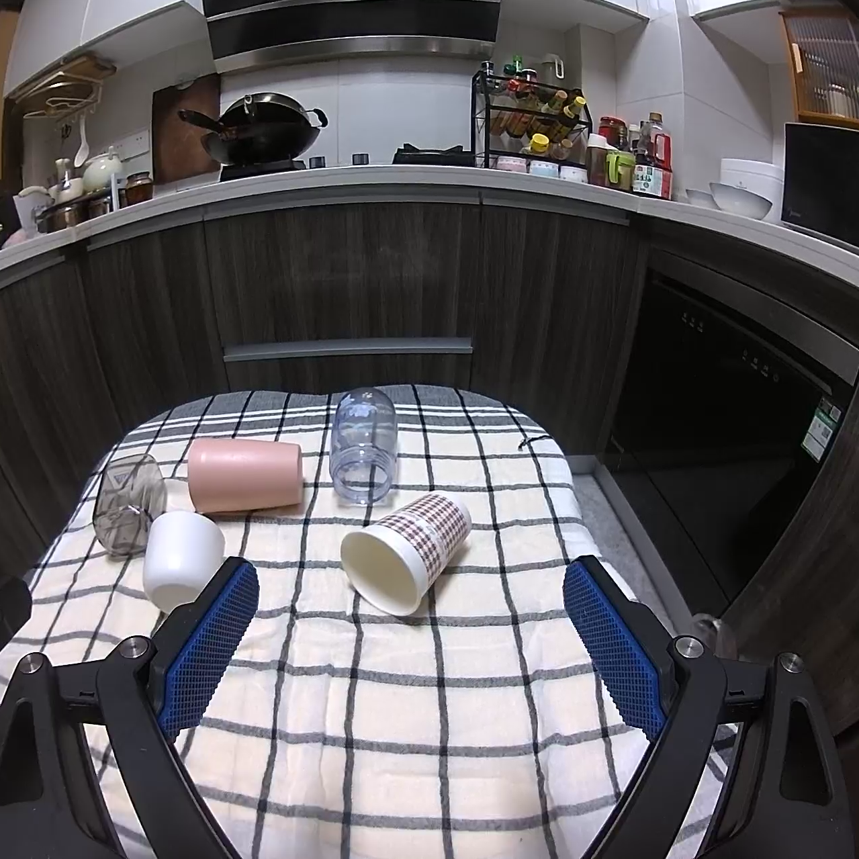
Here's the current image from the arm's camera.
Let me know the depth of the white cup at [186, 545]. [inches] Around 10.6 inches
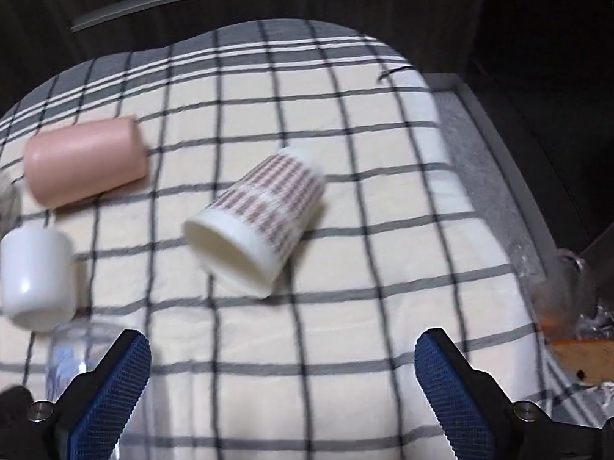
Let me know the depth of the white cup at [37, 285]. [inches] Around 8.8 inches
